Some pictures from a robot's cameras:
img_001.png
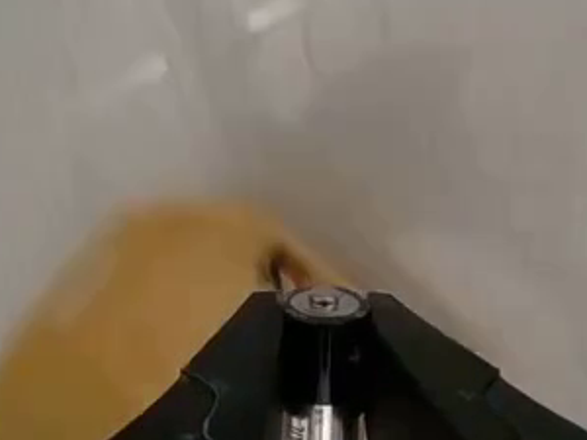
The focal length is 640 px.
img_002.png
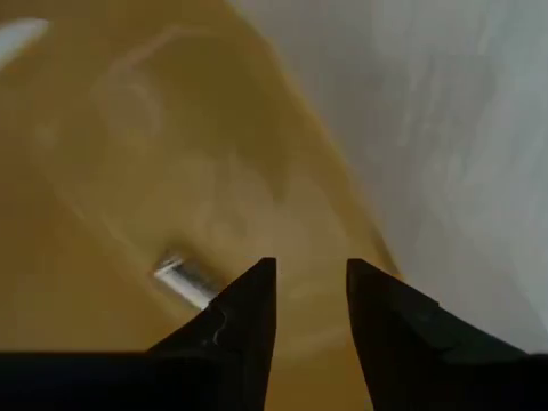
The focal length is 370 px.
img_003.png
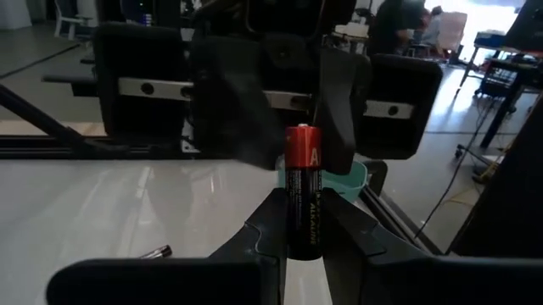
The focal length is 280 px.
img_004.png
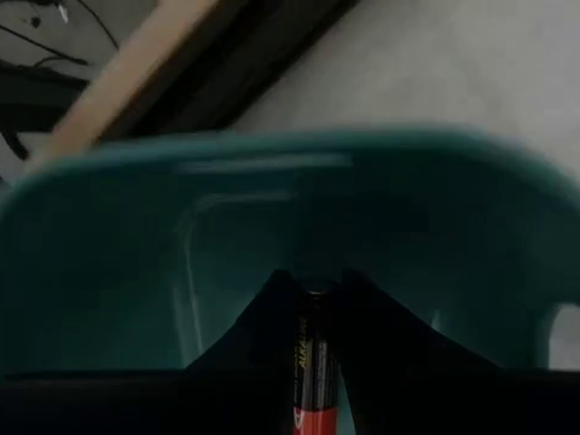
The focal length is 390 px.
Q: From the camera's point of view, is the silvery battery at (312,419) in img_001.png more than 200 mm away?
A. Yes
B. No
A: B
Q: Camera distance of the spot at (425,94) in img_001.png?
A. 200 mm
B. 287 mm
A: A
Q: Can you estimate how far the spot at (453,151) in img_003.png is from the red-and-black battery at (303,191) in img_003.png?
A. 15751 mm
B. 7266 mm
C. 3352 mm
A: C
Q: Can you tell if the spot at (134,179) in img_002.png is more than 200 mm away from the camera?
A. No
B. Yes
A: A
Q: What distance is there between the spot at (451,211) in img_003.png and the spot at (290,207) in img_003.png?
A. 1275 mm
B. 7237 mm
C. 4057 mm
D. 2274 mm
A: D
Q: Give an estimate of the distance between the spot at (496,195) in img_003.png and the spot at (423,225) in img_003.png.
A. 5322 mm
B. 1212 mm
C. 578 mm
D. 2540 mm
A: C
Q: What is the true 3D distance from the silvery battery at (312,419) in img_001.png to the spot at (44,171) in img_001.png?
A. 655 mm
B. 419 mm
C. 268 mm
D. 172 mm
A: D
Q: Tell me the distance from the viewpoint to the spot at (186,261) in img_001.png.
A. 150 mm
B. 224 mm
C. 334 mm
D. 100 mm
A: B
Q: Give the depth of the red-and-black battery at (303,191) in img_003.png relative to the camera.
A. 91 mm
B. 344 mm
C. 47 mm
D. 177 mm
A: A
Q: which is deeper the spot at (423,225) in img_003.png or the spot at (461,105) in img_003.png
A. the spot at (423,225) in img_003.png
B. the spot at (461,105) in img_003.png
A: B
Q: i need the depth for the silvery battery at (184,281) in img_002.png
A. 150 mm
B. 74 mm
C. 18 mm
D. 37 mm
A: A
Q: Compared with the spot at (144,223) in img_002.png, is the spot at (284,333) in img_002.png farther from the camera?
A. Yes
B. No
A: A
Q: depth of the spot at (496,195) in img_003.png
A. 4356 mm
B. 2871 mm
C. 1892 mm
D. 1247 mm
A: D
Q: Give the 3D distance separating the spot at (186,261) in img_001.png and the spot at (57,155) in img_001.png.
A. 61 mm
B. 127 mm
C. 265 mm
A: A
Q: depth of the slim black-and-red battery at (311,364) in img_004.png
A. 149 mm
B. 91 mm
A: B
